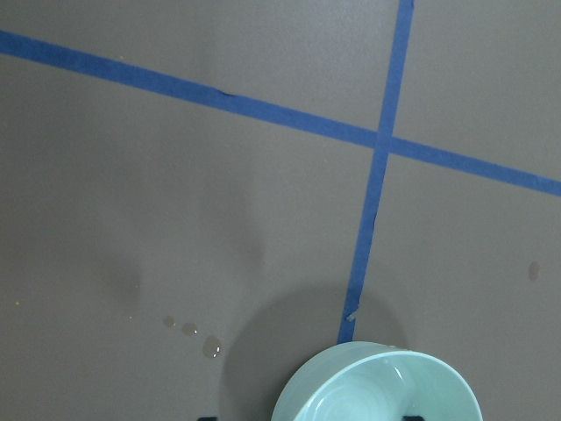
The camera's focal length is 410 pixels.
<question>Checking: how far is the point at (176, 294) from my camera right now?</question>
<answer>21.4 cm.</answer>
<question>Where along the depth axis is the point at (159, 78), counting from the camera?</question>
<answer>20.5 cm.</answer>
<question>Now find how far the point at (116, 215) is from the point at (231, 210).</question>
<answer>5.8 cm.</answer>
